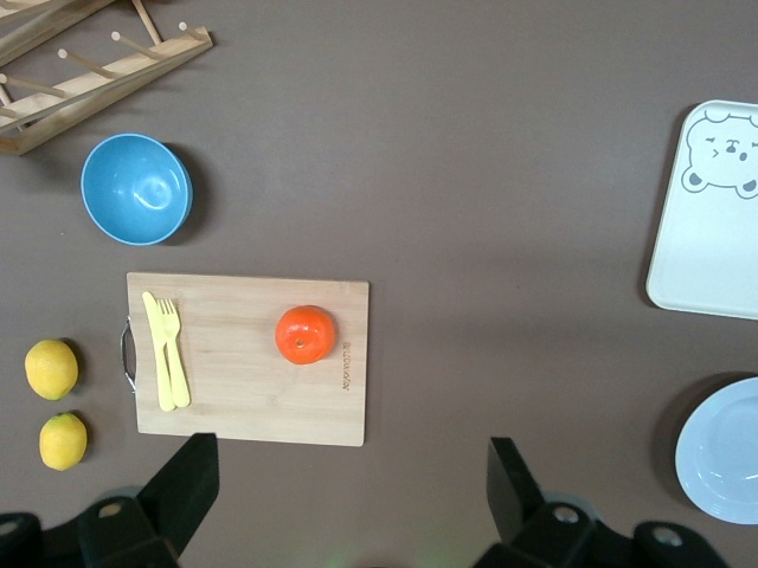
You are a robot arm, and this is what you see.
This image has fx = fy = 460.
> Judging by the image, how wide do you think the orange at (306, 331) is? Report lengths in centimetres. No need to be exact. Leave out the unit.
8
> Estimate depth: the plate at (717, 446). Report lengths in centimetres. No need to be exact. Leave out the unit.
65
